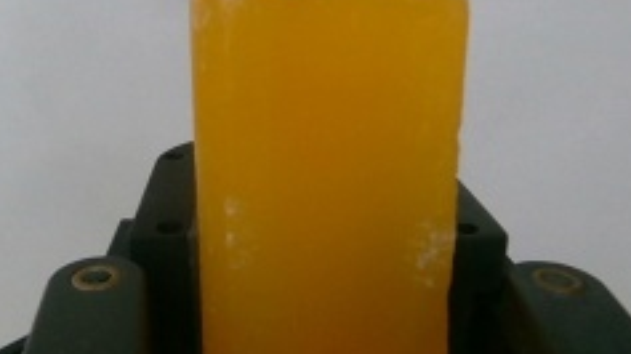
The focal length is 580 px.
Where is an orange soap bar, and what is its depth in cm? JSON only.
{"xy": [328, 57], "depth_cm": 6.9}
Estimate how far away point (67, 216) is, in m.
0.217
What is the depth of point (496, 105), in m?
0.206
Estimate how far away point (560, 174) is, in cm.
20.2
